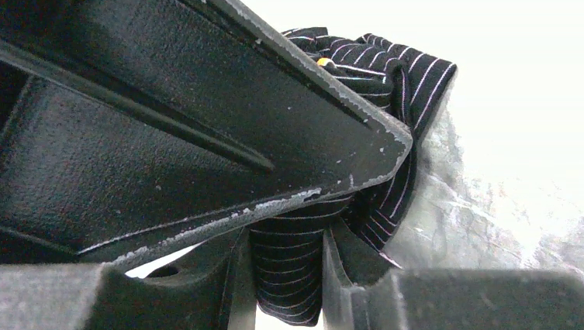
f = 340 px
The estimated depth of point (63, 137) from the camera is 6 centimetres.
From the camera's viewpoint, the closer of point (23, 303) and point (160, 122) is point (23, 303).
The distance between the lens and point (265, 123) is 7 centimetres.
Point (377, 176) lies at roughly 9 centimetres from the camera.
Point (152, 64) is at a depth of 6 centimetres.
